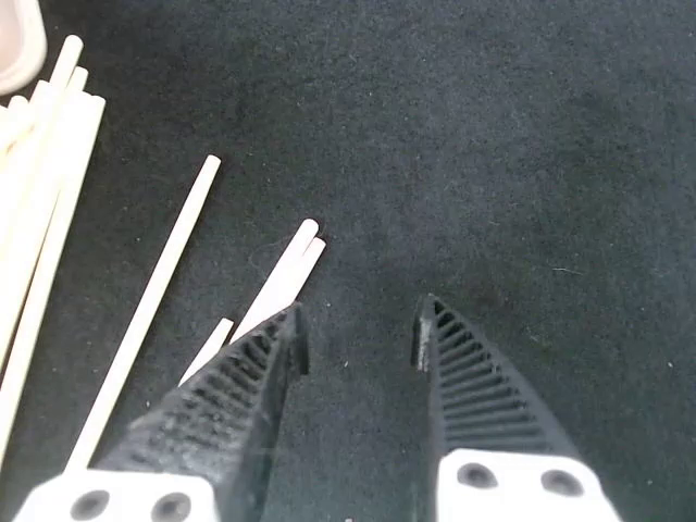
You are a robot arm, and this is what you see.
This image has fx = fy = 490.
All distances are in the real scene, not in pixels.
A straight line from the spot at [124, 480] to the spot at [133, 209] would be 11.6 centimetres long.
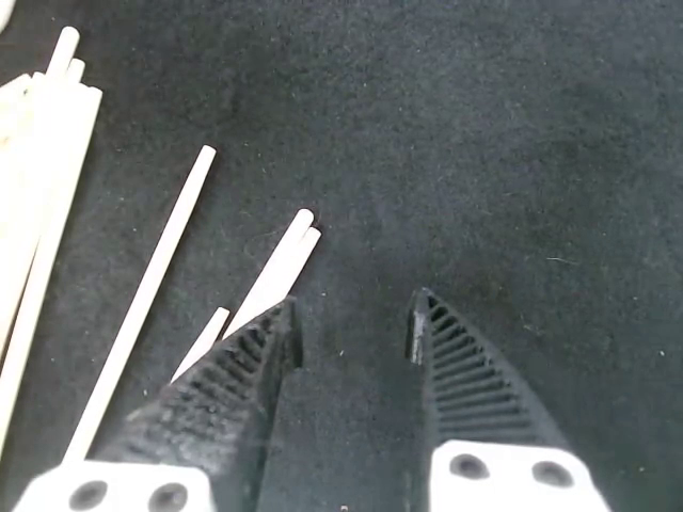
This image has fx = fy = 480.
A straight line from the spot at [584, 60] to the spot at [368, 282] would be 11.3 centimetres long.
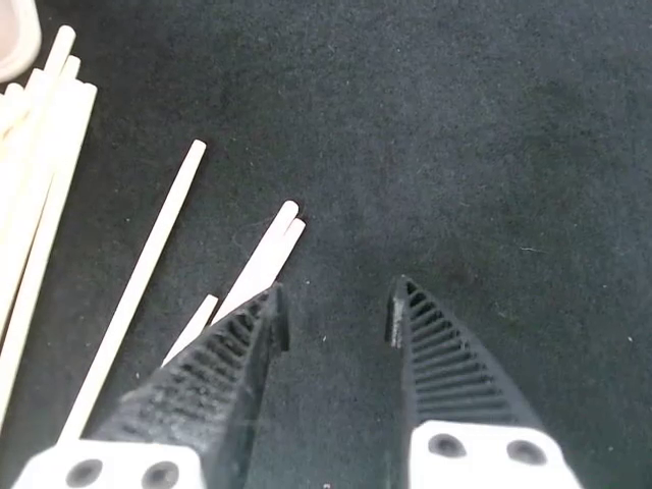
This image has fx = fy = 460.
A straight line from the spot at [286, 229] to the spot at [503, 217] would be 7.8 centimetres long.
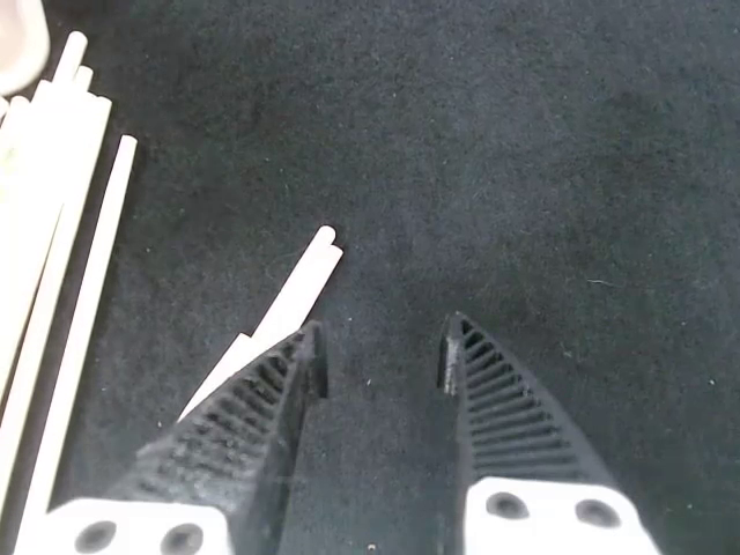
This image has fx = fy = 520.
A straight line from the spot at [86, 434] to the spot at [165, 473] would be 9.5 centimetres long.
